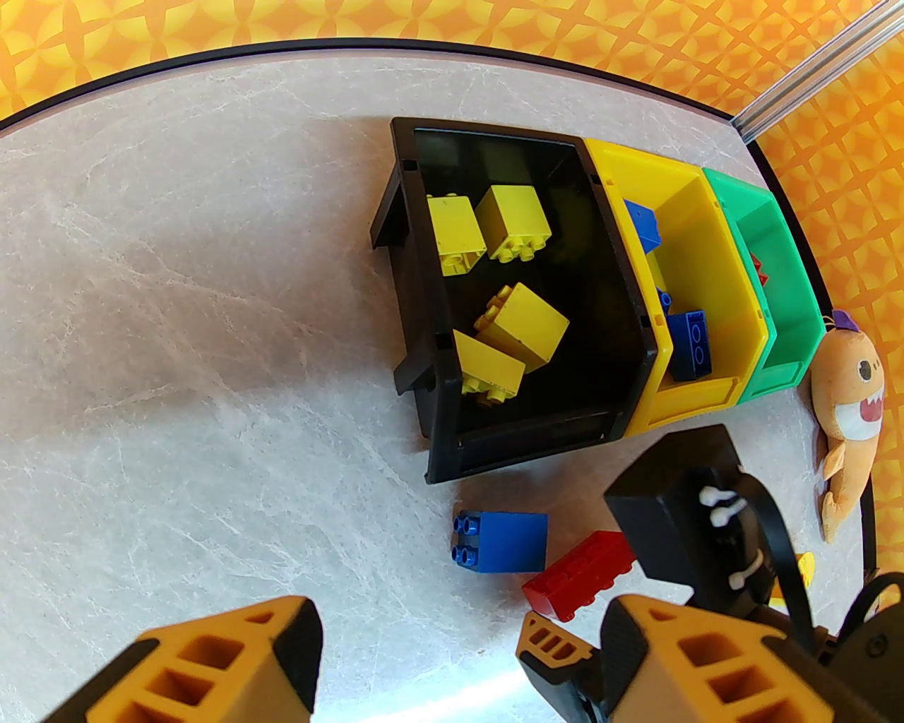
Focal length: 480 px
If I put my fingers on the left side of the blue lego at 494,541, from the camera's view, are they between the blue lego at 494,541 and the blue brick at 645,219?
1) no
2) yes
1

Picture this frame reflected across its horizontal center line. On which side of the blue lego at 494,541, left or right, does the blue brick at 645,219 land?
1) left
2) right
2

